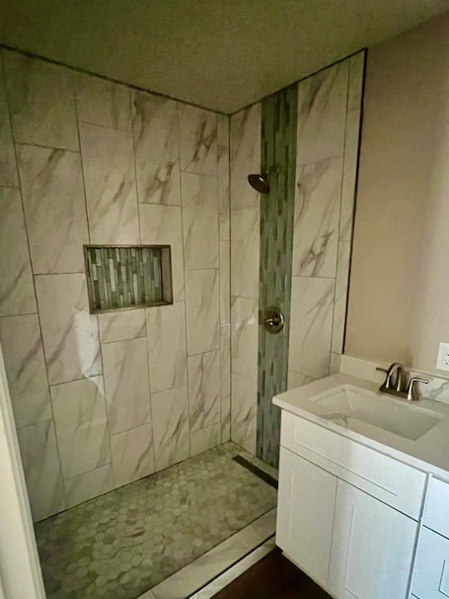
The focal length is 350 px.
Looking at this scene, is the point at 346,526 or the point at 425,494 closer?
the point at 425,494

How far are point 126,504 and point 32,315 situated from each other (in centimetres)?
123

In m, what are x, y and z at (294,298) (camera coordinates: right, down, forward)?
(0.41, 0.01, 2.07)

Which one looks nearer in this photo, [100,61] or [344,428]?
[344,428]

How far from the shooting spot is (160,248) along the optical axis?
87.0 inches

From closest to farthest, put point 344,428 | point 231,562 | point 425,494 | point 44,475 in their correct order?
point 425,494 < point 344,428 < point 231,562 < point 44,475

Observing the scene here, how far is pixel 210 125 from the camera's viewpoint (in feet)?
7.59

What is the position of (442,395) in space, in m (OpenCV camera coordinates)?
(0.93, 0.42, 1.47)

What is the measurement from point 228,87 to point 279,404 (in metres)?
1.69

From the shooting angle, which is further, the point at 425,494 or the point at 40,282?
the point at 40,282

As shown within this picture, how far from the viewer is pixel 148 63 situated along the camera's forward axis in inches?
69.6

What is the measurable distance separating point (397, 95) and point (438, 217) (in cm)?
56

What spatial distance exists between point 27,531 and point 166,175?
1.94 m

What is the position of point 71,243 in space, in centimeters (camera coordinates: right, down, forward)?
(-80, -28, 182)

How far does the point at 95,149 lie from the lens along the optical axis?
1.87m

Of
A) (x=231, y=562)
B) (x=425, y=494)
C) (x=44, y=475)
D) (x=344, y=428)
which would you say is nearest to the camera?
(x=425, y=494)

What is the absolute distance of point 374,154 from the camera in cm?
170

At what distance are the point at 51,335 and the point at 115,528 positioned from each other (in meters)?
1.12

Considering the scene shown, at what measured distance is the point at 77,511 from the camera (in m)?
1.87

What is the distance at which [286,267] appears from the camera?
2.11 m

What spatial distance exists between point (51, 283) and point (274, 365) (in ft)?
4.58

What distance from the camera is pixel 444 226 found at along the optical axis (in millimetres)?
1491

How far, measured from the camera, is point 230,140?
7.91 ft
